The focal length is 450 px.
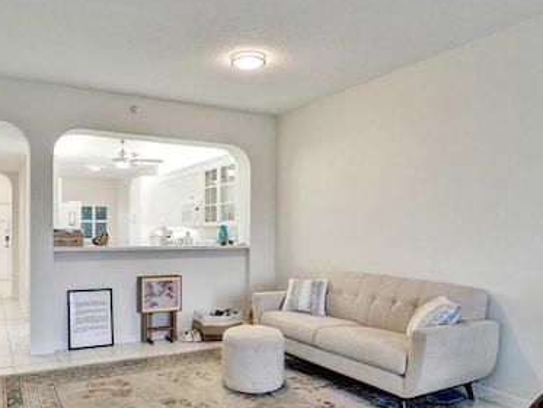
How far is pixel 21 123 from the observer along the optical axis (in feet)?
13.2

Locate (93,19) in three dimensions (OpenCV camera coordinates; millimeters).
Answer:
(-1194, -1222, 2986)

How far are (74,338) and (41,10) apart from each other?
294 centimetres

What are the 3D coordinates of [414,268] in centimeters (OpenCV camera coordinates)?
(120, 57, 397)

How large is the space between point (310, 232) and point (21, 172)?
5.34m

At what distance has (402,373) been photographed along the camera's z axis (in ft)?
9.61

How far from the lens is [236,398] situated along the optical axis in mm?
3152

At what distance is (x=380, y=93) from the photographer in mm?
4369

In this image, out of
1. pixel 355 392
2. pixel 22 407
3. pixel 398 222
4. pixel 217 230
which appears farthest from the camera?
pixel 217 230

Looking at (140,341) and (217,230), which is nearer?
(140,341)

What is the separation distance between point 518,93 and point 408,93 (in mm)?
922

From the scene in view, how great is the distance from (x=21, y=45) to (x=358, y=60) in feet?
8.80

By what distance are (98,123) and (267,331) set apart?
268cm

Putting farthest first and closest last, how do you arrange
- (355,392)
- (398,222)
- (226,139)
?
(226,139) → (398,222) → (355,392)

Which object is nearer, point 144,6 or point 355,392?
point 144,6

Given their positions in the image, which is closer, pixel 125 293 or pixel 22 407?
pixel 22 407

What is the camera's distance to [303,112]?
17.4ft

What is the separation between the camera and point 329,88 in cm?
467

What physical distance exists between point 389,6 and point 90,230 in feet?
32.0

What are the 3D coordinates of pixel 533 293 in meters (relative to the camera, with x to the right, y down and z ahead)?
(1.74, 0.62, 3.21)

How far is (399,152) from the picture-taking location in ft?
13.7

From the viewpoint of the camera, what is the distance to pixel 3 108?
155 inches

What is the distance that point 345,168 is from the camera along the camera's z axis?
4695mm
